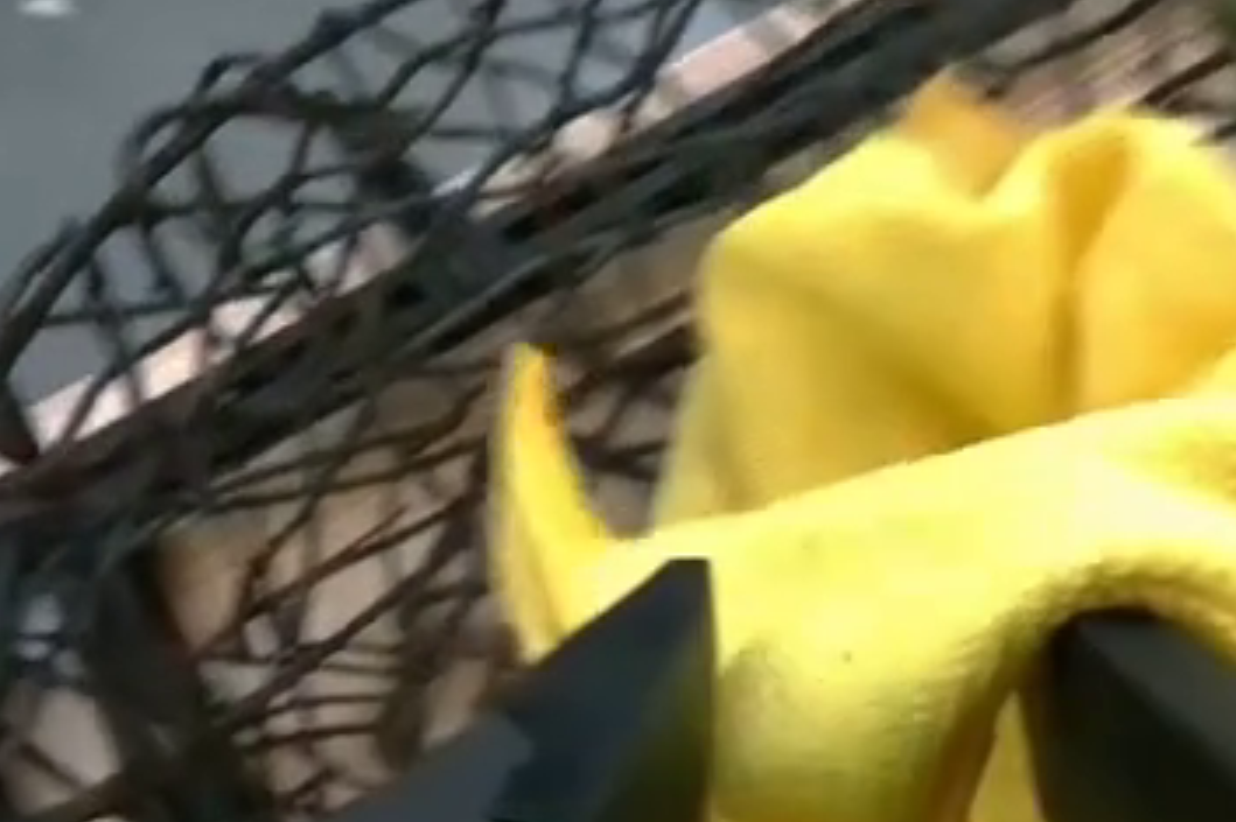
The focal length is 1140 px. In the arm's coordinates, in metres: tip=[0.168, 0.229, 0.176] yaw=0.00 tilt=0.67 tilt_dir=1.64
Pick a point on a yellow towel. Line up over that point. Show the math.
Yellow towel: at (1048, 533)
Going straight down, the gripper lands at: (878, 620)
Error right in the picture ≈ 0.013 m
Error up in the picture ≈ 0.003 m
Picture right, in the arm's axes = (cos(yaw), sin(yaw)) = (cos(0.00), sin(0.00)) = (1.000, 0.000)
Picture up, in the arm's axes = (-sin(yaw), cos(yaw)) = (0.000, 1.000)
Move = error right × picture right + error up × picture up = 0.013 × (1.000, 0.000) + 0.003 × (0.000, 1.000) = (0.013, 0.003) m
Target = tip + move = (0.168, 0.229) + (0.013, 0.003) = (0.181, 0.232) m
Distance to move = √(0.013² + 0.003²) = 0.013 m
Lined up already (within 0.02 m)? 0.013 < 0.02, so yes
